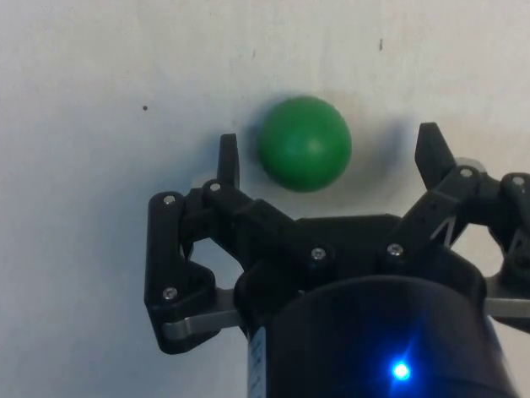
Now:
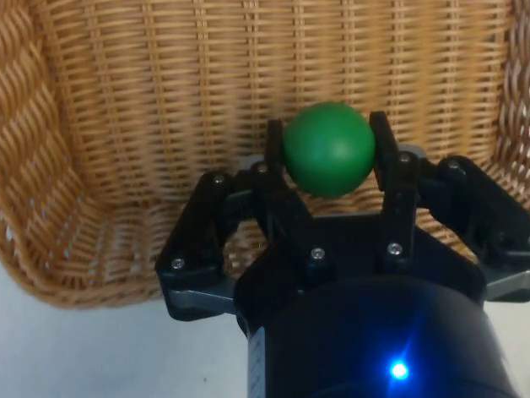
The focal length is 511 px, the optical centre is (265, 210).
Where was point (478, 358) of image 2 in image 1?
on the gripper
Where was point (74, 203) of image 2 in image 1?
out of view
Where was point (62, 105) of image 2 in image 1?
out of view
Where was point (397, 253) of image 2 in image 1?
moved
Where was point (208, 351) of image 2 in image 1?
[164, 51]
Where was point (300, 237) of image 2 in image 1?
moved
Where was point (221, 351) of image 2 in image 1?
[184, 53]
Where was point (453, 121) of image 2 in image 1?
out of view
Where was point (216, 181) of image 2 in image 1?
moved
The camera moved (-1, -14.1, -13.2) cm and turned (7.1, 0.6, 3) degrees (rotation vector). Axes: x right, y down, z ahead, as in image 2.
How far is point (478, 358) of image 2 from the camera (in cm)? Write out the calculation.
Same point in image 1: it moves with the camera, so can't triangulate
Estimated depth: about 10.7 cm
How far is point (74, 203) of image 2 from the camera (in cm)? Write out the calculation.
Same point in image 1: out of view, so can't triangulate
Estimated depth: about 28.5 cm
